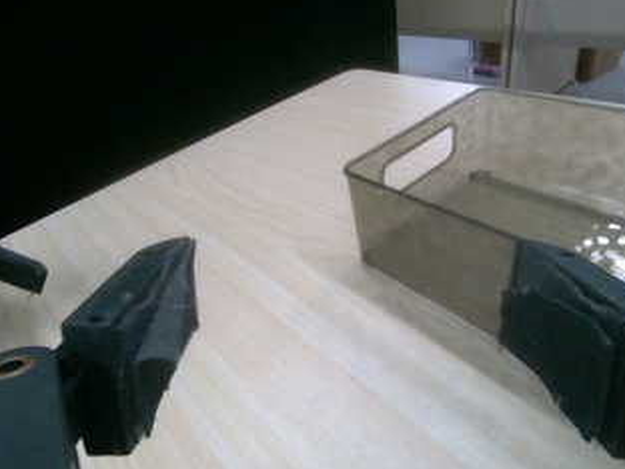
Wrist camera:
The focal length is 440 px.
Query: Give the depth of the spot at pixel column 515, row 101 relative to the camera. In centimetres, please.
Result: 32.7 cm.
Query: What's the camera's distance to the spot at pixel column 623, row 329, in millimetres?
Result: 67 mm.
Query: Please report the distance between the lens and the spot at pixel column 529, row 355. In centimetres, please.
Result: 9.1 cm.
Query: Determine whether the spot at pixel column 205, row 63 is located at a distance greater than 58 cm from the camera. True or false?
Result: True.
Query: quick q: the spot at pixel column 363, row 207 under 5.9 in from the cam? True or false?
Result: False.
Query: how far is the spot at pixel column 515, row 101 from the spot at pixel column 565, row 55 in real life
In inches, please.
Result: 70.0 in.
